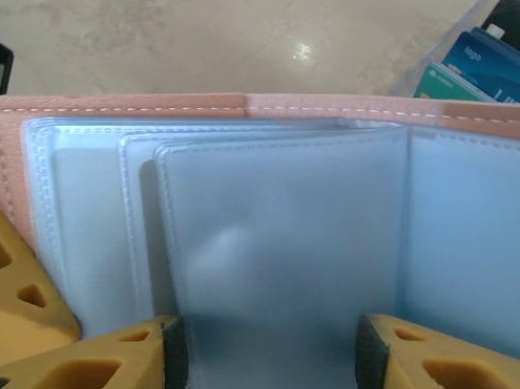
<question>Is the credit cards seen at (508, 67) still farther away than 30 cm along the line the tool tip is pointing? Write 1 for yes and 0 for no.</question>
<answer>0</answer>
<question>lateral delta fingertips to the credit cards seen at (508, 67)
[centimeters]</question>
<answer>Taken left-right from the claw, the credit cards seen at (508, 67) is located 14.9 cm right.</answer>
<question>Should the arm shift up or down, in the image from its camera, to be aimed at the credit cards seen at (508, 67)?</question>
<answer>For the jaws to point directly at the credit cards seen at (508, 67), the camera frame direction is up.</answer>
